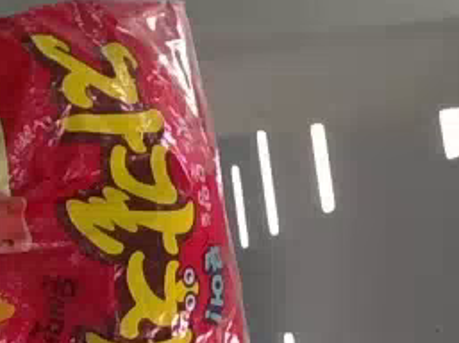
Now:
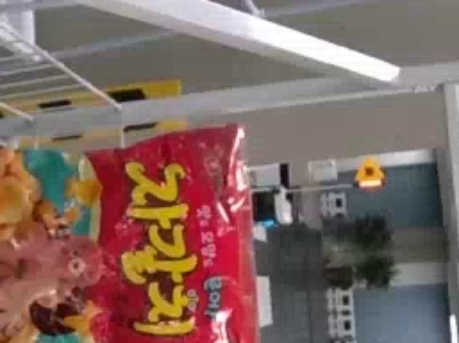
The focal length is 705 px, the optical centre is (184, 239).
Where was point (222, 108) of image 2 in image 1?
out of view
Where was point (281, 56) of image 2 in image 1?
out of view
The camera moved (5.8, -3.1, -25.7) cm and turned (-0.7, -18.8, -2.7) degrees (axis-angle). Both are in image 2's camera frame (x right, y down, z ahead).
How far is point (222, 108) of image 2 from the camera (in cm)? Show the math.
Match in image 1: out of view, so can't triangulate
Depth by eye ≈ 53.6 cm
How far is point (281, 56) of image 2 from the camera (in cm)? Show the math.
Match in image 1: out of view, so can't triangulate
Depth by eye ≈ 42.6 cm
